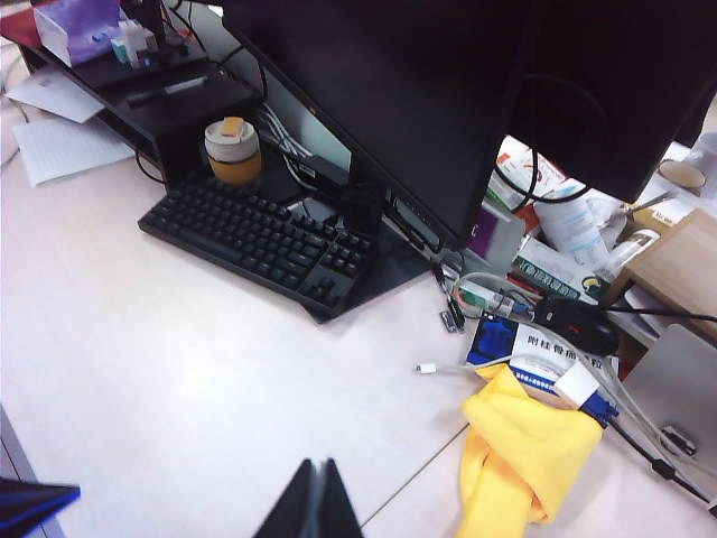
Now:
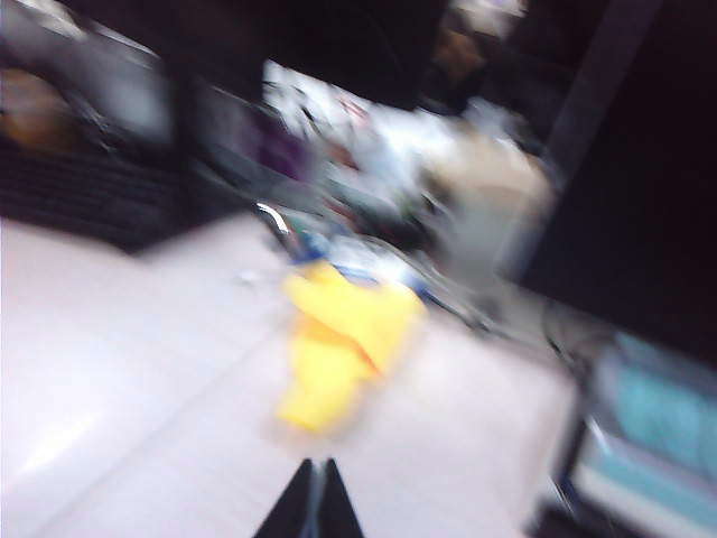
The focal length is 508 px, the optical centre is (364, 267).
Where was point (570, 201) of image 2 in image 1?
out of view
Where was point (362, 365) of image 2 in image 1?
[533, 509]
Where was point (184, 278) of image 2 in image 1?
[367, 358]
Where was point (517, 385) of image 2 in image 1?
out of view
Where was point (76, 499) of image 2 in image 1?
out of view
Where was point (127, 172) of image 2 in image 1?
[324, 232]
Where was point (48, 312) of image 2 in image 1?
[255, 386]
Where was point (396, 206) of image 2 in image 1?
[591, 302]
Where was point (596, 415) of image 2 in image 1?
out of view
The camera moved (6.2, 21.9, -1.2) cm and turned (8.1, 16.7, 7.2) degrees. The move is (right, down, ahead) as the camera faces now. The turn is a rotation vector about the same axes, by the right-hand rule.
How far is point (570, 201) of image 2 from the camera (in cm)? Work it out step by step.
Same point in image 1: out of view, so can't triangulate
Estimated depth ≈ 39.1 cm
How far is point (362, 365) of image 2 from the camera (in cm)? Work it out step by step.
Same point in image 1: (533, 509)
Lens distortion: small
Without the rotation = (533, 509) rotated by (-8.1, -16.7, -7.2) degrees = (419, 570)
Disparity in y = 570 - 365 = 205 px
Pixels from centre = 570 - 267 = 303 px
Depth = (focal length × move down - pixels from centre × move ahead) / disparity = (508 × 21.9 - 303 × (-1.2)) / 205 = (11125.2 - (-363.6)) / 205 = 11488.8 / 205 = 56.0 cm
